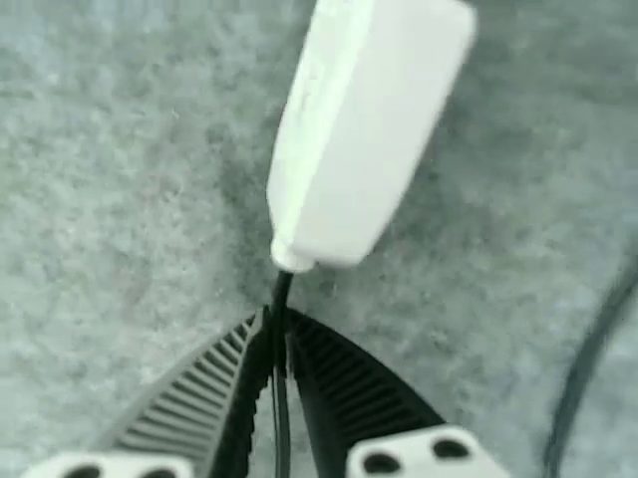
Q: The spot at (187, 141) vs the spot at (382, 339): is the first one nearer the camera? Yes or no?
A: yes
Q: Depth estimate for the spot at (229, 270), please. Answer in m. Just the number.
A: 0.101
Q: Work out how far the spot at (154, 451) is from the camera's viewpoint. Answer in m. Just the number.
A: 0.073
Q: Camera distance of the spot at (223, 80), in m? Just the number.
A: 0.083
